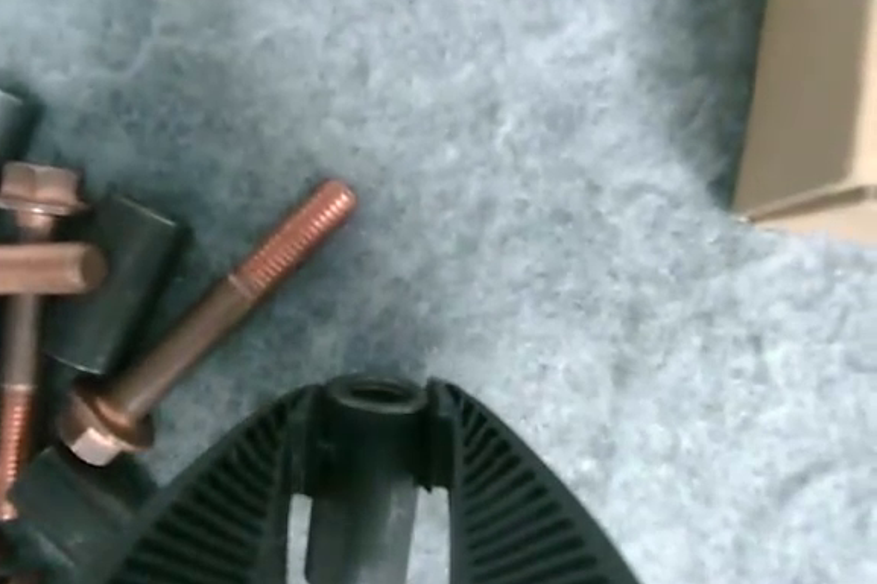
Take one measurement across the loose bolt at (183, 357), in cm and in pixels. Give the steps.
True size ≈ 5.9 cm
Opposite edges: (71, 450), (312, 252)
Size in the image = √((312 - 71)² + (450 - 252)²) = 312 px
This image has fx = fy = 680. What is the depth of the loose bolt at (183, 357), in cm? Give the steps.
Depth = focal length × true size / size in the image = 680 × 5.9 / 312 = 12.9 cm
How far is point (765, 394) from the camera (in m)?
0.134
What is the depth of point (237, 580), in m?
0.082
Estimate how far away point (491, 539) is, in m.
0.089
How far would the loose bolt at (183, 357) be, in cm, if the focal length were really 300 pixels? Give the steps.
Depth = focal length × true size / size in the image = 300 × 5.9 / 312 = 5.7 cm
